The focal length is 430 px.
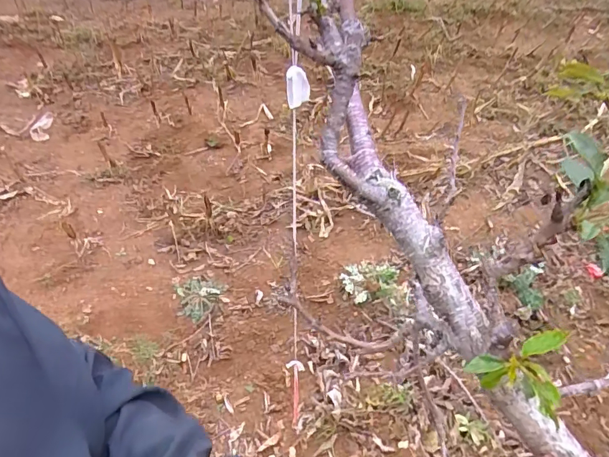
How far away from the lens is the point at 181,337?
165.4cm

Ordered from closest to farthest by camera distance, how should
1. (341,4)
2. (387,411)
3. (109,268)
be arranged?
(341,4), (387,411), (109,268)

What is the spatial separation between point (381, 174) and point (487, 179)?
2131 millimetres

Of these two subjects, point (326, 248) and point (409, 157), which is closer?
point (326, 248)

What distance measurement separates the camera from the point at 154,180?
2285 mm

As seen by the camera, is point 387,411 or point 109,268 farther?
point 109,268

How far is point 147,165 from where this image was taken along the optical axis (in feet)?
7.84

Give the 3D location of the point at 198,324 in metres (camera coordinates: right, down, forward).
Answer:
(-0.417, 0.380, 1.698)

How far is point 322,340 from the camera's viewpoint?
162.0cm

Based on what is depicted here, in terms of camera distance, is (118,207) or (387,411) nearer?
(387,411)

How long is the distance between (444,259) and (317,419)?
118.6 cm

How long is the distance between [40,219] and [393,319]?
1711 mm

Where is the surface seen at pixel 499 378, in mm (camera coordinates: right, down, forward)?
(160, 123, 352)

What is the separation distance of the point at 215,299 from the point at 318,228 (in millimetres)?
612

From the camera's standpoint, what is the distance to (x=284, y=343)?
1.65 meters

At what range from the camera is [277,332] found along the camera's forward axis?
169.1 centimetres

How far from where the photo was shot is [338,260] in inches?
78.40

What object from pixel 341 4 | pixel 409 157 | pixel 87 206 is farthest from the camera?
pixel 409 157

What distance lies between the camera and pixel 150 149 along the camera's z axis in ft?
8.03

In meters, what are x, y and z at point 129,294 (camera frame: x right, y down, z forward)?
(-0.738, 0.280, 1.817)

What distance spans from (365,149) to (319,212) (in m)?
1.62

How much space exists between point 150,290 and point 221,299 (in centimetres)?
31.6

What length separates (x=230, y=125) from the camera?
2706 millimetres
